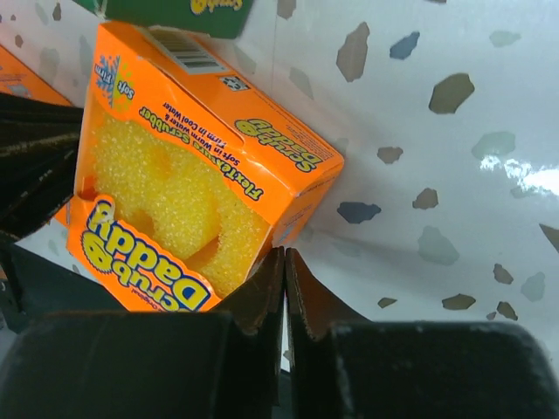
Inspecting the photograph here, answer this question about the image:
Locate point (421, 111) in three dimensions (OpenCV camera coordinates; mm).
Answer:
(51, -39, 130)

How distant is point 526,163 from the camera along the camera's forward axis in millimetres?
122

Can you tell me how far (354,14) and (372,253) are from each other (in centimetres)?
10.1

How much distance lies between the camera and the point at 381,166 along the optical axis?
0.475 feet

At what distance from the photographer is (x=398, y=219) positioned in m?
0.151

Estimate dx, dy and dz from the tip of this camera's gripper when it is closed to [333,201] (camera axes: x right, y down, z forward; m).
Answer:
(0.023, -0.024, 0.011)

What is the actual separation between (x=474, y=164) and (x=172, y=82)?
4.55 inches

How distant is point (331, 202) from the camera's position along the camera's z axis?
0.161m

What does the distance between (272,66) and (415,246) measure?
100mm

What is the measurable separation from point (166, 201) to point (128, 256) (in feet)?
0.144

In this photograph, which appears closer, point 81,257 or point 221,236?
point 221,236

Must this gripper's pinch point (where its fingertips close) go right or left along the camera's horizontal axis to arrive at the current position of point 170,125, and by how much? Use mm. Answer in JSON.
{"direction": "left", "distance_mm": 42}

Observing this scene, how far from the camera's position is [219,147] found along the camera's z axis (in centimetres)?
12.0

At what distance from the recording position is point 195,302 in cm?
15.9

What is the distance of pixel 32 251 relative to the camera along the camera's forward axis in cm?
30.5

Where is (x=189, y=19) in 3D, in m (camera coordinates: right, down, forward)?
(-0.033, -0.066, 0.115)

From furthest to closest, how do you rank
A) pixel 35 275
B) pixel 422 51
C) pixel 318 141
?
pixel 35 275 > pixel 318 141 > pixel 422 51

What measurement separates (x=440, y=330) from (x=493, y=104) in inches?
4.56

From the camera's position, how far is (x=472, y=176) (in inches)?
5.18

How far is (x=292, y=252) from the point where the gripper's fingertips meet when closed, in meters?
0.017

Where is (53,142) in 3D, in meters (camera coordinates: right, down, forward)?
(-0.102, -0.031, 0.148)

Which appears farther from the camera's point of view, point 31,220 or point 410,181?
point 31,220

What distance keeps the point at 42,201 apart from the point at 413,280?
0.185 m

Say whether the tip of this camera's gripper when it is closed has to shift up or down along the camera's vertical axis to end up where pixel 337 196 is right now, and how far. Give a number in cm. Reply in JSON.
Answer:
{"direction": "up", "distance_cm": 2.6}

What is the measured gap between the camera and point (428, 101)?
0.128 meters

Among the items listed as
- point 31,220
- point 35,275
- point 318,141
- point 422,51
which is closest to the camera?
point 422,51
